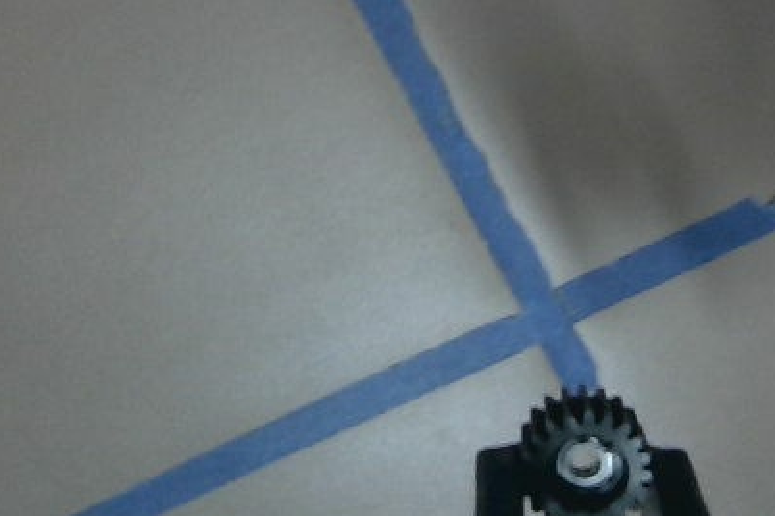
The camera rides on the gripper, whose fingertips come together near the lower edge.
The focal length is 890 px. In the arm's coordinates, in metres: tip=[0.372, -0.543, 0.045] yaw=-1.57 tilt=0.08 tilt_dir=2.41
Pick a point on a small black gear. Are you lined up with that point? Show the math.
Small black gear: pixel (581, 443)
Where the gripper would land: (579, 390)
Gap right in the picture ≈ 0.000 m
Gap up in the picture ≈ 0.017 m, after correcting for the viewing angle (in raw pixels, the point is below the landing spot)
Picture right, in the arm's axes = (cos(yaw), sin(yaw)) = (cos(-1.57), sin(-1.57)) = (0.001, -1.000)
Picture up, in the arm's axes = (-sin(yaw), cos(yaw)) = (1.000, 0.001)
Move = gap right × picture right + gap up × picture up = 0.000 × (0.001, -1.000) + 0.017 × (1.000, 0.001) = (0.017, 0.000) m
New position = tip + move = (0.372, -0.543) + (0.017, 0.000) = (0.389, -0.543) m
Distance to move = √(0.017² + 0.000²) = 0.017 m
Lined up (within 0.02 m)? 0.017 < 0.02, so yes
